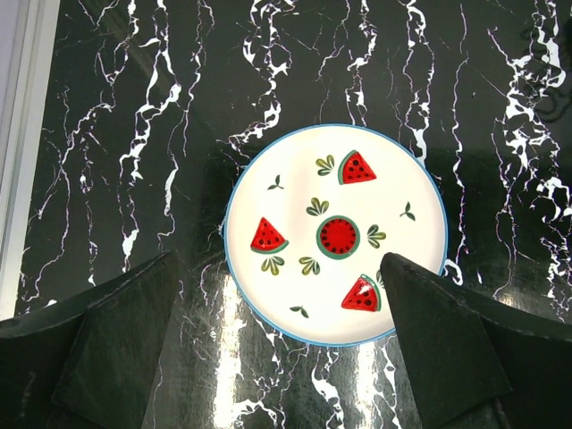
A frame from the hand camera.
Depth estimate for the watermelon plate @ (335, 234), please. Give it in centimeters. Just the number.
33.4

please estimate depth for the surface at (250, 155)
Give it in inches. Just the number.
13.9

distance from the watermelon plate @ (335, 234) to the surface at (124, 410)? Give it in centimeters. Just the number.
25.5

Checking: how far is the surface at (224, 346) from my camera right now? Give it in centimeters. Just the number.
33.5

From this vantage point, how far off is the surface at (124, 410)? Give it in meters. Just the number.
0.099

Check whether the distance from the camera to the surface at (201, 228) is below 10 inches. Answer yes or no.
No

